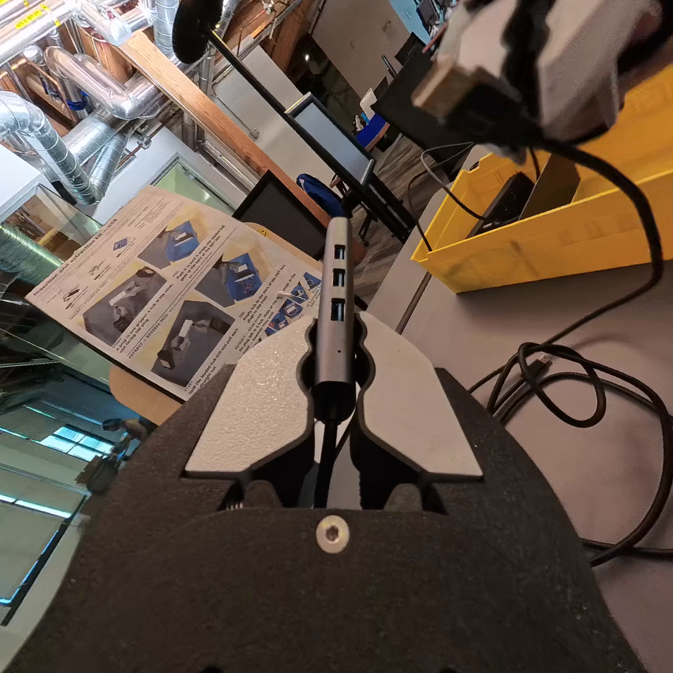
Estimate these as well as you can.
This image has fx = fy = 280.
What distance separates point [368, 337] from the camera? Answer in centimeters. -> ~10.9 cm
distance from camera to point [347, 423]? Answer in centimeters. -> ~48.5 cm
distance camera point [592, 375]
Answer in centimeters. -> ~21.9 cm
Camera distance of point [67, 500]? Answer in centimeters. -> ~420.8 cm
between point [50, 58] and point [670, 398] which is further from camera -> Point [50, 58]
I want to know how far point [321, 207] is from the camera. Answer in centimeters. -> ~321.2 cm
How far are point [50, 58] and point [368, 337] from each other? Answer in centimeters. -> ~382.9 cm
